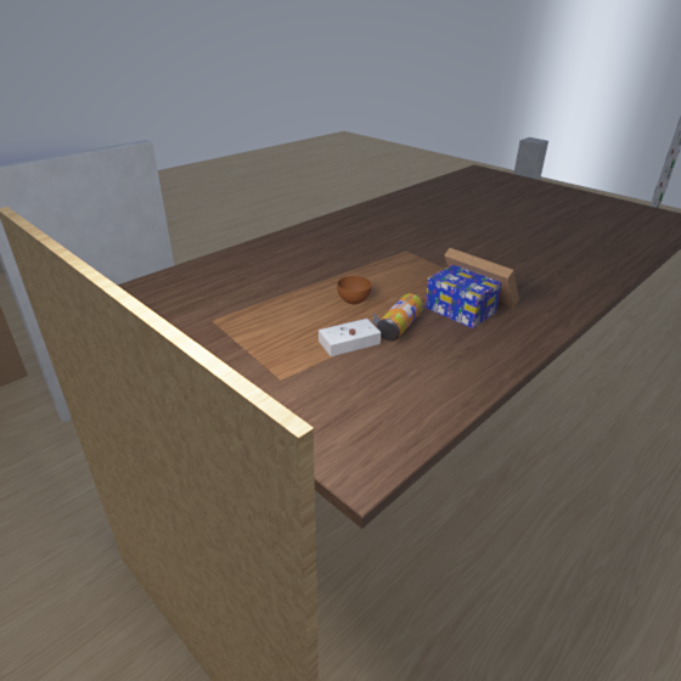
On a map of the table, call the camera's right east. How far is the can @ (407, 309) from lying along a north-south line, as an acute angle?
roughly 29°

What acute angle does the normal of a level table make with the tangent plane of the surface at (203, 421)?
roughly 0°

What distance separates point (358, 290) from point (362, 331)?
roughly 21 centimeters

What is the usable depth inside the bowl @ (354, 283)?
roughly 4 centimeters

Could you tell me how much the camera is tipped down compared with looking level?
roughly 33°

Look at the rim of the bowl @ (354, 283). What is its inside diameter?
roughly 8 centimeters

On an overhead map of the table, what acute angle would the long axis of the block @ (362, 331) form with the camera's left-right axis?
roughly 25°

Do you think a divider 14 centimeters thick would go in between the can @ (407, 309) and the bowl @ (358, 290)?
no

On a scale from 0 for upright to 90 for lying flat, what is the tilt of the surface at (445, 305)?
roughly 0°

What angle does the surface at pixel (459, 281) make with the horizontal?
roughly 1°

